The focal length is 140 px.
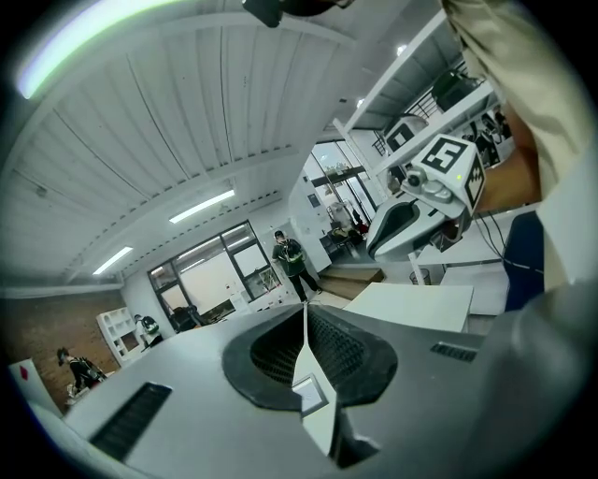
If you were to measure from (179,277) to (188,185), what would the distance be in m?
3.081

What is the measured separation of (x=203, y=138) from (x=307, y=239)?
10.571 feet

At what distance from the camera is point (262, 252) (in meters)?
4.153

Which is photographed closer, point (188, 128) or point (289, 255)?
point (188, 128)

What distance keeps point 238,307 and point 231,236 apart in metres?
2.036

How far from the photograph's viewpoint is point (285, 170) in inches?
130.51

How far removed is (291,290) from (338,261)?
60.82 inches

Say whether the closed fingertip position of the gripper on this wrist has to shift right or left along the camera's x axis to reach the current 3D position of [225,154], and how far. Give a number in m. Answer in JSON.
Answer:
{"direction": "left", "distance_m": 1.196}

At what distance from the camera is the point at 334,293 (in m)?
2.701

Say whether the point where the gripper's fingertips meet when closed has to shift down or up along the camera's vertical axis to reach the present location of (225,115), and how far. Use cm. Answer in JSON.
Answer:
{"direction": "up", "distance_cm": 151.4}

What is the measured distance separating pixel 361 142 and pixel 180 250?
29.494ft

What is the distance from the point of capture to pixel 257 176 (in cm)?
290.7

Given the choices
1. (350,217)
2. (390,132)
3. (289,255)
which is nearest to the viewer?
(390,132)

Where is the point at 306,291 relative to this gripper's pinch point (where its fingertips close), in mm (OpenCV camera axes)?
(111, 1310, 3341)

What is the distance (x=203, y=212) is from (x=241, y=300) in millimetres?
2341

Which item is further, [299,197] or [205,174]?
[299,197]

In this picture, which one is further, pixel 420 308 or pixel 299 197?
pixel 299 197

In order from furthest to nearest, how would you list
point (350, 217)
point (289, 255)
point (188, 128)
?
point (350, 217), point (289, 255), point (188, 128)

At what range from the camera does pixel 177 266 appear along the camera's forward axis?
3.337 metres

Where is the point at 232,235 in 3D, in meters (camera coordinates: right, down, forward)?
(-2.095, -0.076, 3.967)

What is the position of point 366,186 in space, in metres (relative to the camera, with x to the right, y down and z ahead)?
(3.011, -2.394, 6.058)

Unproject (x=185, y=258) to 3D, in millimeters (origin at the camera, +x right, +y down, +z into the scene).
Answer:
(-3444, 617, 3452)

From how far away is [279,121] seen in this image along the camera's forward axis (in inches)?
68.75

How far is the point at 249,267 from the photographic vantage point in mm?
3969

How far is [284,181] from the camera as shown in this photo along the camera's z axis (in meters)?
3.708

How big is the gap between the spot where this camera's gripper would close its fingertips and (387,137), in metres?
1.355

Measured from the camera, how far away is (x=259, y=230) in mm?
4076
